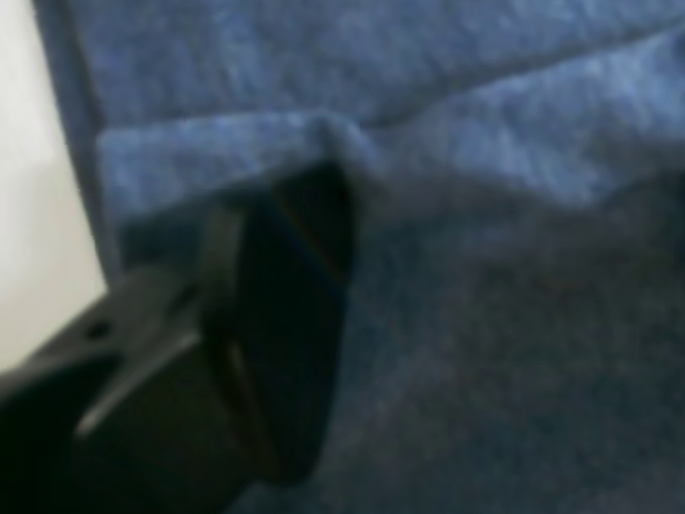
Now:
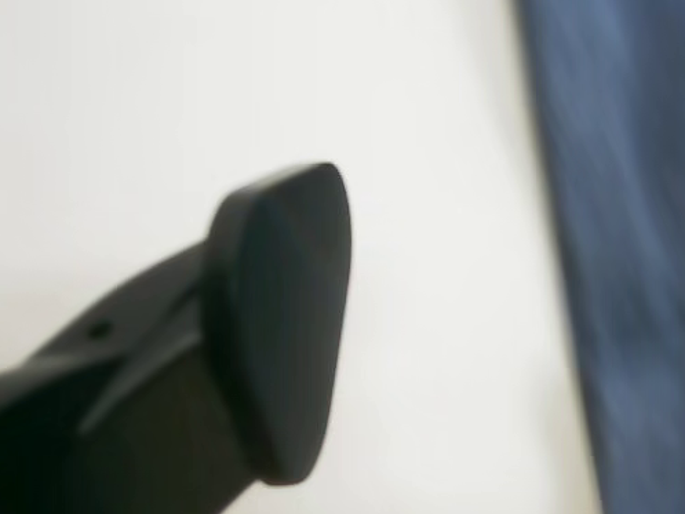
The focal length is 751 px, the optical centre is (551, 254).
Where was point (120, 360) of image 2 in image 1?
on the gripper
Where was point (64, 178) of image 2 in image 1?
out of view
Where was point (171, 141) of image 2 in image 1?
out of view
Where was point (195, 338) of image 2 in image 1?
on the gripper
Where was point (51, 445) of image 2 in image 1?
on the gripper
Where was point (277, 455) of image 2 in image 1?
on the gripper
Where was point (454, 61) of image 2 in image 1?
out of view
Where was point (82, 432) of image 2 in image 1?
on the gripper
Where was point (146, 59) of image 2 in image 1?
out of view
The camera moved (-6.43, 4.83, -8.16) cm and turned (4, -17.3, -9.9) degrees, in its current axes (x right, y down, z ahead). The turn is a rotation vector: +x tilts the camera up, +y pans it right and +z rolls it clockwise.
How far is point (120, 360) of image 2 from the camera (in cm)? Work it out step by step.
Match in image 1: it moves with the camera, so can't triangulate
Depth by eye ≈ 7.4 cm
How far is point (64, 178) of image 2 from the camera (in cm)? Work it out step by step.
Match in image 1: out of view, so can't triangulate
Depth by eye ≈ 27.6 cm
